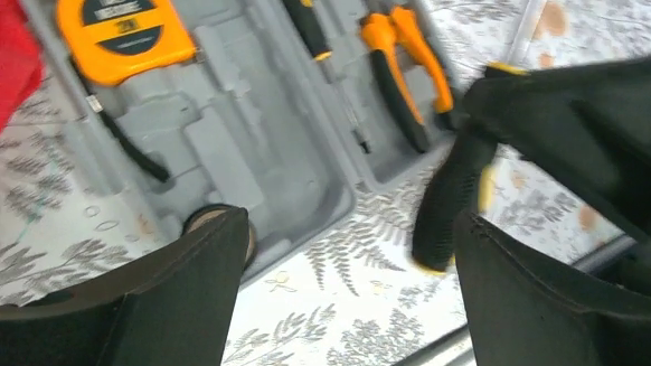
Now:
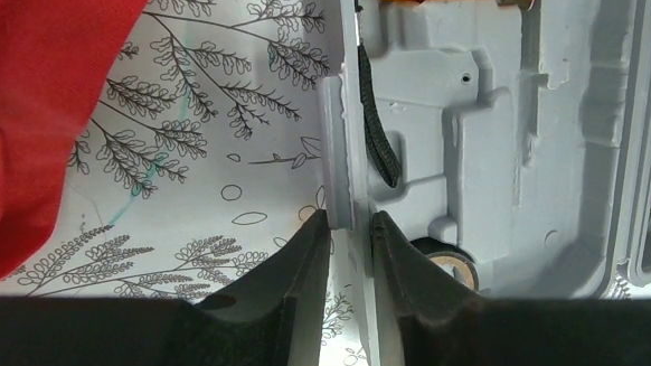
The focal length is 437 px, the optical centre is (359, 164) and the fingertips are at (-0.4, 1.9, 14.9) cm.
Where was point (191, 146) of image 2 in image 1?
[61, 188]
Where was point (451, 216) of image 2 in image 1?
[213, 187]
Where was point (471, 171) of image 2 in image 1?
[209, 157]
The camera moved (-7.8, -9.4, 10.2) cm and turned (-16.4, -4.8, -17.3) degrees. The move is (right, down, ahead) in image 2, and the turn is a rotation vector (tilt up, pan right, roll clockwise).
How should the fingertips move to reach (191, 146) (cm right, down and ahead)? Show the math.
Same point in image 1: (61, 188)
Lens distortion: small
Without the rotation = (61, 188) rotated by (16.4, 4.8, 17.3) degrees = (122, -21)
Shift in y = -21 - 146 = -167 px
Pixels from centre = -21 - 164 = -185 px
Depth = (focal length · move down - pixels from centre · move ahead) / shift = (437 · (-9.4) - (-185) · 10.2) / (-167) = (-4107.8 - (-1887)) / (-167) = -2220.8 / (-167) = 13.3 cm
Right of the camera = (x - centre x) · depth / focal length = (191 - 359) · 13.3 / 437 = -5.1 cm
Down from the camera = (y - centre y) · depth / focal length = (146 - 164) · 13.3 / 437 = -0.5 cm
From the fingertips = (right, down, depth) - fingertips = (-5.1, -0.5, 13.3) - (-0.4, 1.9, 14.9) = (-4.7, -2.4, -1.6) cm
Would closing now pinch that exact spot? no
